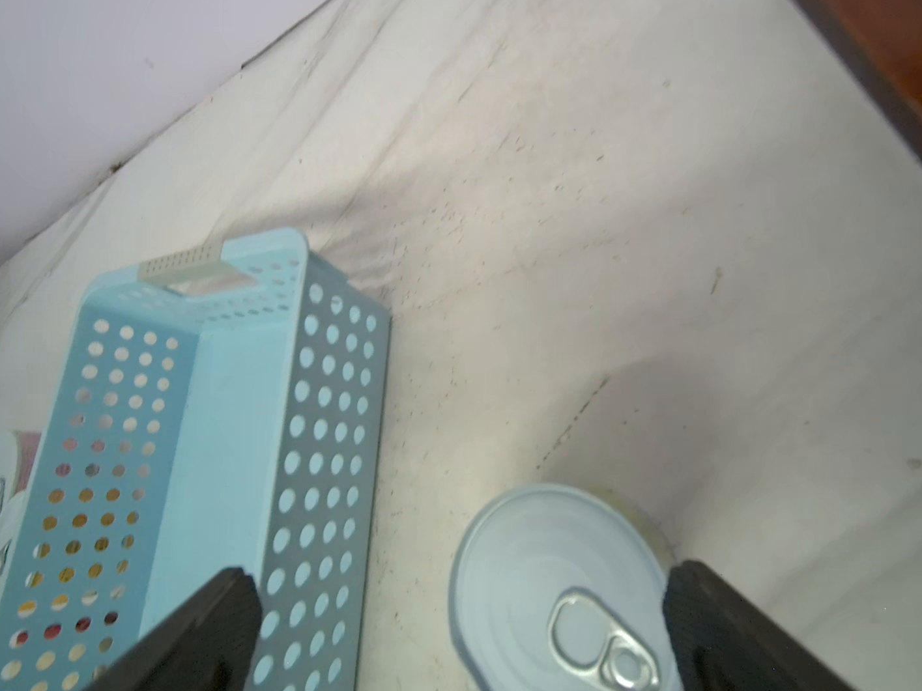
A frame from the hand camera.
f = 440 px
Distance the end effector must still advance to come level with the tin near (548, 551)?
Approximately 3.9 centimeters.

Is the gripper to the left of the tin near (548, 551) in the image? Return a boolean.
True

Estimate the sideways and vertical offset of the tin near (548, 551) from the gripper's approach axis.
3.0 centimeters to the right; 3.8 centimeters down.

